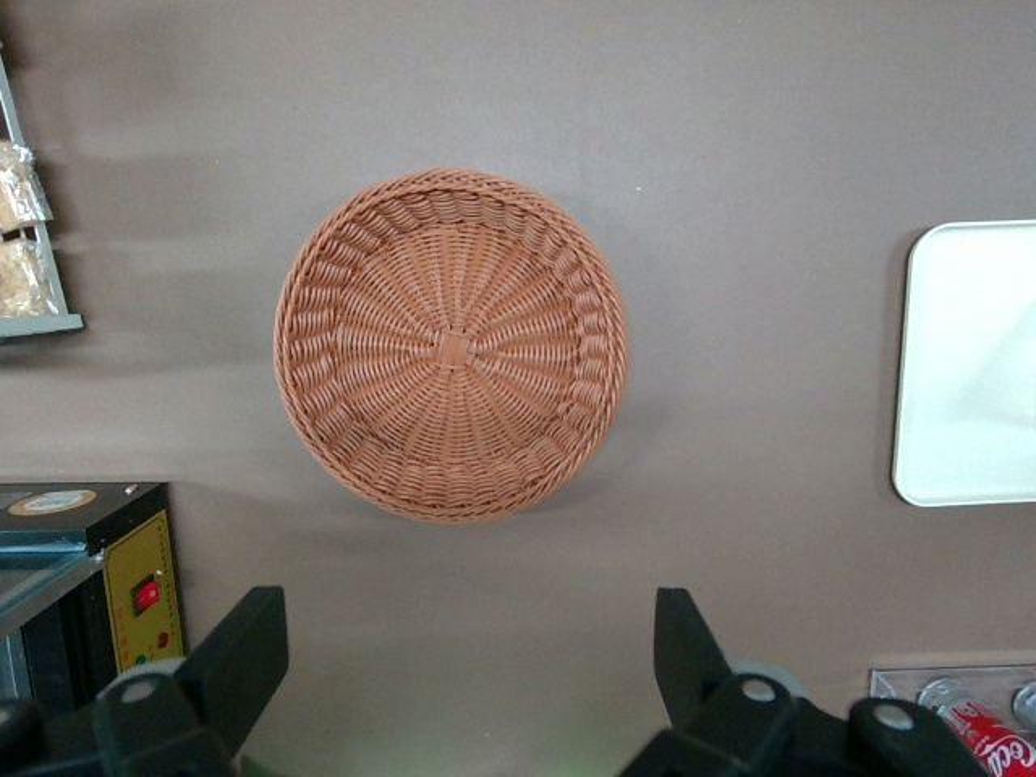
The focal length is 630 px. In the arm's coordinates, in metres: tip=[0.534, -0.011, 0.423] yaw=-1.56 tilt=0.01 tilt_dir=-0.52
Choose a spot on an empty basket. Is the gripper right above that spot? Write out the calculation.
Empty basket: at (450, 343)
Spot straight below the gripper: (503, 384)
Error right in the picture ≈ -0.046 m
Error up in the picture ≈ 0.037 m
Picture right, in the arm's axes = (cos(yaw), sin(yaw)) = (cos(-1.56), sin(-1.56)) = (0.011, -1.000)
Picture up, in the arm's axes = (-sin(yaw), cos(yaw)) = (1.000, 0.011)
Move = error right × picture right + error up × picture up = -0.046 × (0.011, -1.000) + 0.037 × (1.000, 0.011) = (0.036, 0.046) m
Goal = tip + move = (0.534, -0.011) + (0.036, 0.046) = (0.570, 0.035) m
Length of the move = √(0.036² + 0.046²) = 0.058 m
Lined up (within 0.02 m)? 0.058 ≥ 0.02, so no
